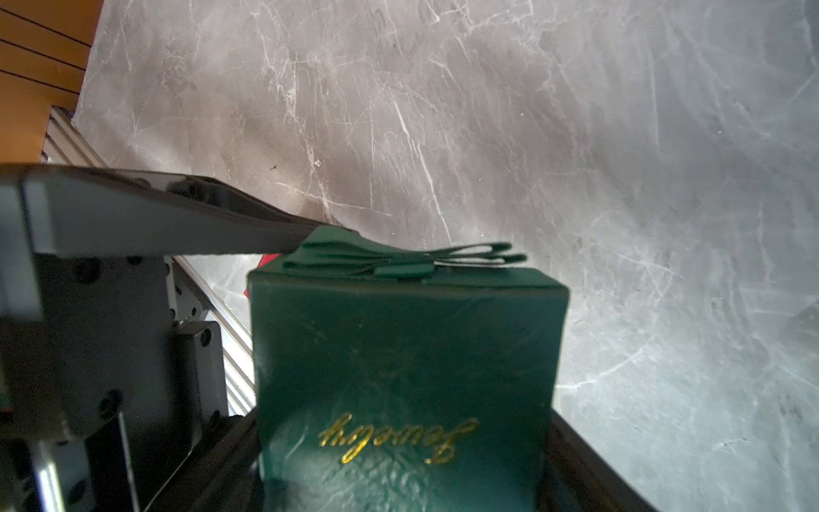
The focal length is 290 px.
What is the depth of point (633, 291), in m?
0.197
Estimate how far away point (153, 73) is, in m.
0.352
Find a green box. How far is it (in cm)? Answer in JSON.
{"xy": [405, 372], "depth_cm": 7.5}
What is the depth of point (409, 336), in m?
0.073
